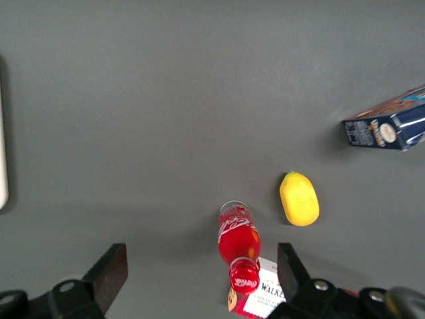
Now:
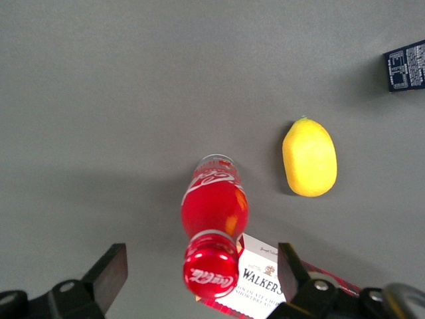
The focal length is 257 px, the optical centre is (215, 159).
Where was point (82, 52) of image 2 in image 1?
[134, 139]
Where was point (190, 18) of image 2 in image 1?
[207, 110]
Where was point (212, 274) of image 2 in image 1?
[245, 280]
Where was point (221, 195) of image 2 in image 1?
[243, 235]
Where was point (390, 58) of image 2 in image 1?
[346, 125]
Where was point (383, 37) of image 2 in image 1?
[340, 110]
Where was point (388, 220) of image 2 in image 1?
[364, 237]
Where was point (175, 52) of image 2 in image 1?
[198, 133]
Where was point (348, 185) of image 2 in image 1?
[331, 213]
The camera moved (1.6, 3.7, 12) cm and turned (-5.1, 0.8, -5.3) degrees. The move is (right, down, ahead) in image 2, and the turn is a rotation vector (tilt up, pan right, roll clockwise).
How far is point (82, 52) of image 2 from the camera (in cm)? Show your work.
Match in image 1: (134, 139)
Lens distortion: small
Without the rotation = (134, 139) rotated by (5.1, -0.8, 5.3) degrees = (132, 108)
Parallax in y = 108 - 52 = 56 px
Pixels from centre = 108 - 159 = -51 px
Depth = (focal length * move down - pixels from centre * move ahead) / parallax = (257 * 3.7 - (-51) * 12) / 56 = (950.9 - (-612)) / 56 = 1562.9 / 56 = 27.9 cm
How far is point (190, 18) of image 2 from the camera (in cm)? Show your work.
Match in image 1: (207, 110)
Lens distortion: small
Without the rotation = (207, 110) rotated by (5.1, -0.8, 5.3) degrees = (209, 85)
Parallax in y = 85 - 18 = 67 px
Pixels from centre = 85 - 159 = -74 px
Depth = (focal length * move down - pixels from centre * move ahead) / parallax = (257 * 3.7 - (-74) * 12) / 67 = (950.9 - (-888)) / 67 = 1838.9 / 67 = 27.4 cm
